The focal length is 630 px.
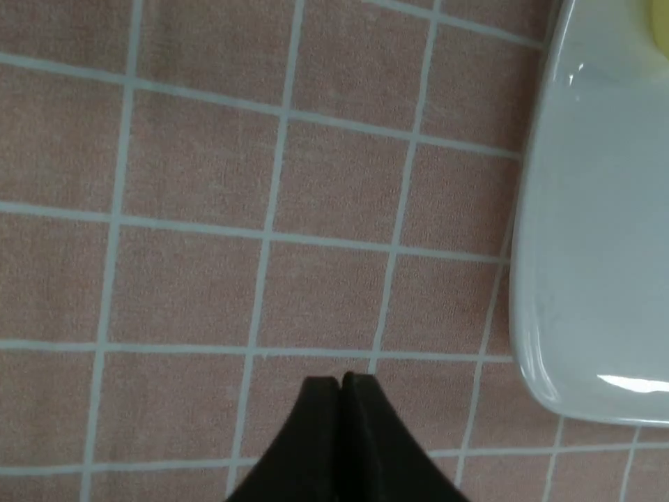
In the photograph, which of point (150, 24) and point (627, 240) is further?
point (627, 240)

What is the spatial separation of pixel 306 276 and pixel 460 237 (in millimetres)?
63

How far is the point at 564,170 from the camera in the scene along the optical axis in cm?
24.6

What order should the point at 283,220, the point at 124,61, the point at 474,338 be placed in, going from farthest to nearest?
the point at 474,338 > the point at 283,220 > the point at 124,61

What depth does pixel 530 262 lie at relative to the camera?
24.1cm

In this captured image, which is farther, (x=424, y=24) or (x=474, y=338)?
(x=474, y=338)

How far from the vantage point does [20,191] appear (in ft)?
0.57

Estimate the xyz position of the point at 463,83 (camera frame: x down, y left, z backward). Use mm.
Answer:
(-60, -46, -227)

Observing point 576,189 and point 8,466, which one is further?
point 576,189

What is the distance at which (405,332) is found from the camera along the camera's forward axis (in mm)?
235

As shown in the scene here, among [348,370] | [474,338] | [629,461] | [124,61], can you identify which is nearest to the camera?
[124,61]

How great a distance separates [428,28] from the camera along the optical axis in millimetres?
218

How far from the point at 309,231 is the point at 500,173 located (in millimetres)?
79

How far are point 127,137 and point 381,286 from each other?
0.331ft

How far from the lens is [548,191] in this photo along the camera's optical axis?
0.24 metres

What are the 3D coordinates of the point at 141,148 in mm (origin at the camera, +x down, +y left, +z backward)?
(-30, 58, -186)

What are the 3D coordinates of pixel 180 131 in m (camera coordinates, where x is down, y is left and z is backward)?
(-0.036, 0.047, -0.190)

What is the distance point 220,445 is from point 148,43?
0.13 metres

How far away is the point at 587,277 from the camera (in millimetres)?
259

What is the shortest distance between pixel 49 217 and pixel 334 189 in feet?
0.29

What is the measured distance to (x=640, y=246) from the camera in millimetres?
268

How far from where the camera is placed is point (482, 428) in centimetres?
25.8

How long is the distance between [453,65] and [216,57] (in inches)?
3.33
